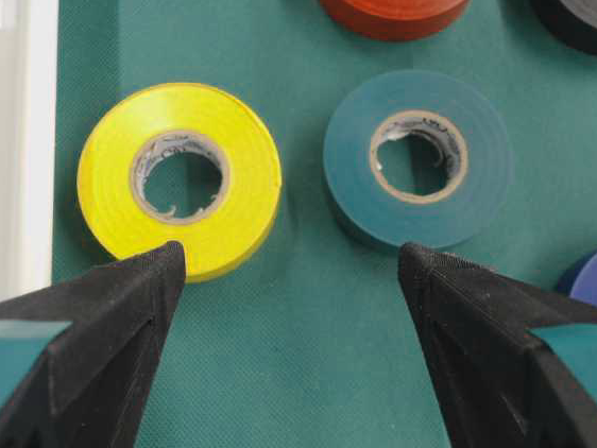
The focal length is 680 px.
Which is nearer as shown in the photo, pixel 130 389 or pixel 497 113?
pixel 130 389

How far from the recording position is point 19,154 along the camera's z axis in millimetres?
218

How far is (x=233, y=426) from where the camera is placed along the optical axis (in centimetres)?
24.0

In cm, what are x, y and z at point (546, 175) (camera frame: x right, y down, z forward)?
(9.8, -1.9, 27.2)

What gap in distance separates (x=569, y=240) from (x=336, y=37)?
0.405 feet

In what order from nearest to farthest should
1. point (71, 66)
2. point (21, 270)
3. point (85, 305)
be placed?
point (85, 305) < point (21, 270) < point (71, 66)

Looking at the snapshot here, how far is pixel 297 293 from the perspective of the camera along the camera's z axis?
9.99 inches

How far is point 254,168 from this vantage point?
0.806ft

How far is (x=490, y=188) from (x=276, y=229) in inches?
3.17

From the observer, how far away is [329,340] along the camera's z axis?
25.0 centimetres

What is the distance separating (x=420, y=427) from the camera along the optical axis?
24.5 cm

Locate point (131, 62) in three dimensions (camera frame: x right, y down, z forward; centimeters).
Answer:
(-6.8, -6.6, 27.2)

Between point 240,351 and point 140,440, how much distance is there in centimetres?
4.7

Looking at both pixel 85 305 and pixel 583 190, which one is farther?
pixel 583 190

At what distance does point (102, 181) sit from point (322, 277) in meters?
0.088

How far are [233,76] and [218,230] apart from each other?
7.1 centimetres

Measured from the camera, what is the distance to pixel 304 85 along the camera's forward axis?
0.901 ft

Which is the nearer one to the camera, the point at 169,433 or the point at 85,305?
the point at 85,305

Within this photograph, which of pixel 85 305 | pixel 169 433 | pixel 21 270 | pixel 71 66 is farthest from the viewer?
pixel 71 66

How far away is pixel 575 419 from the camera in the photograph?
77 mm

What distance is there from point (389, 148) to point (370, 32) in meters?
0.049

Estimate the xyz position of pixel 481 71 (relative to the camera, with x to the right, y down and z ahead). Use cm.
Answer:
(7.5, -6.3, 28.1)

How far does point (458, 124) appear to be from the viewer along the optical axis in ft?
0.840
